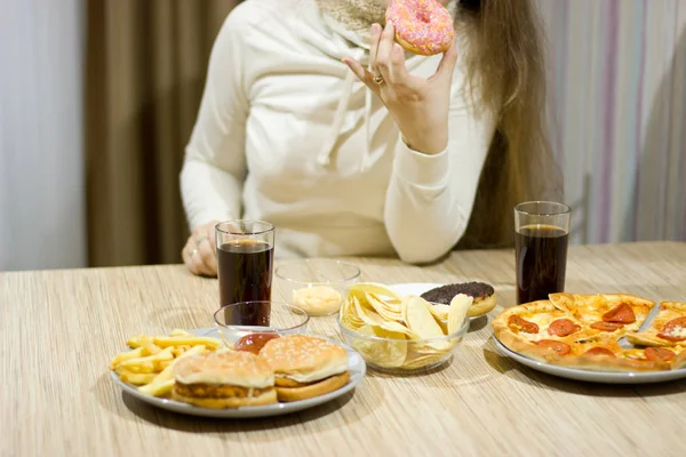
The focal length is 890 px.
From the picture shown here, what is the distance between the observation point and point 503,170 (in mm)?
2094

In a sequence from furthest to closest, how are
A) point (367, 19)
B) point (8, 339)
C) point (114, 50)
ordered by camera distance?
point (114, 50) → point (367, 19) → point (8, 339)

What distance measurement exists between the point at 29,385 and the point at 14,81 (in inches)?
56.5

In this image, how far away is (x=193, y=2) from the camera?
240 centimetres

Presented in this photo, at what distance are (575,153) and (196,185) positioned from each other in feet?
3.48

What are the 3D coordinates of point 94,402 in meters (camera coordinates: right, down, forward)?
(-0.31, 0.22, 1.12)

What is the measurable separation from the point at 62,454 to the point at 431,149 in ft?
3.04

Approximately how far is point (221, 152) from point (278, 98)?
233 millimetres

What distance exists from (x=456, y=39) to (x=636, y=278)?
2.12 feet

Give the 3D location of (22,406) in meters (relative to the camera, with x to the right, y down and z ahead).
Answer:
(-0.40, 0.22, 1.11)

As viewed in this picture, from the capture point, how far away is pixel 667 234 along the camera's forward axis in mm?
2484

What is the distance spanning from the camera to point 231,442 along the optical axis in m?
1.03

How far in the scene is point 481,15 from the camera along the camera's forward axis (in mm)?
1908

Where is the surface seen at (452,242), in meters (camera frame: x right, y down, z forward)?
(0.23, 0.03, 1.84)

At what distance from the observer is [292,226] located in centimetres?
202

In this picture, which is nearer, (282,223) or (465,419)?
(465,419)

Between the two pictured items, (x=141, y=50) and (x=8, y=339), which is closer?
(x=8, y=339)

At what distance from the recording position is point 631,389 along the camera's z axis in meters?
1.18

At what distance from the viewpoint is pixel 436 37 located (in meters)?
1.60

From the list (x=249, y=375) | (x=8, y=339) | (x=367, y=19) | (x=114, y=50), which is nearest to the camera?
(x=249, y=375)

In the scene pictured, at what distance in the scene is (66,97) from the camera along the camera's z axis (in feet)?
7.94

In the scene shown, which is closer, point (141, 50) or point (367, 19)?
point (367, 19)

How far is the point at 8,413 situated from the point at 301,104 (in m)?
1.02
